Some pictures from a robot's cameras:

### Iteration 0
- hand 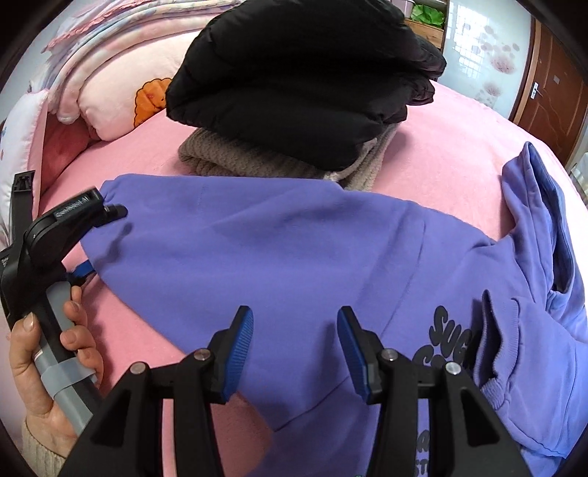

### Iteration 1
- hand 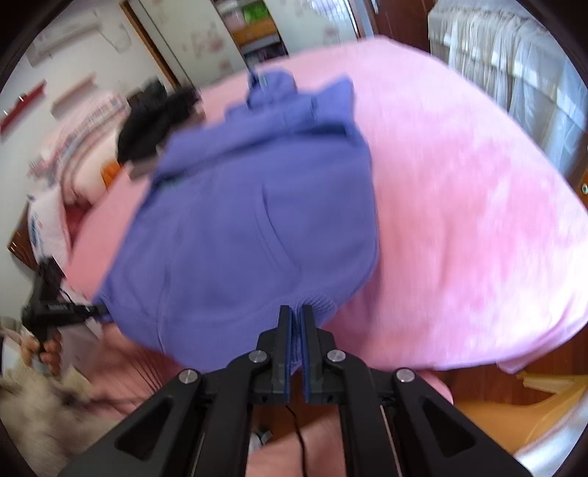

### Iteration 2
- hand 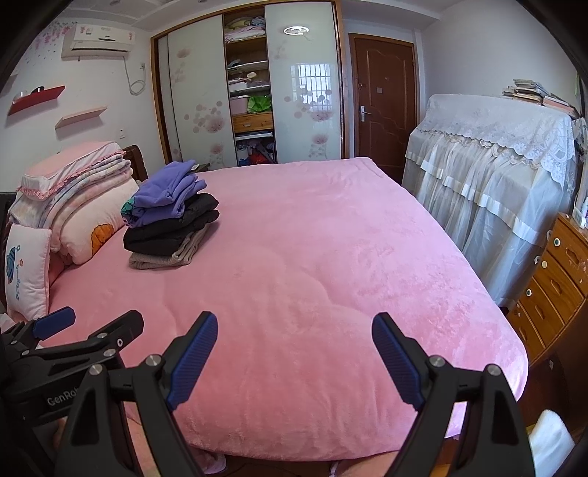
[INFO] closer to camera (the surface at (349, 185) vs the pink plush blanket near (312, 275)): pink plush blanket near (312, 275)
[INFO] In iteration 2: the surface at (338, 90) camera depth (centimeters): 186
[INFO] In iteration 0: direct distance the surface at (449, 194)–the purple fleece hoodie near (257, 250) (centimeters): 26
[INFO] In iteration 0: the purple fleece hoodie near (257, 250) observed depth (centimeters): 18
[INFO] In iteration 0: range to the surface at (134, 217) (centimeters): 22
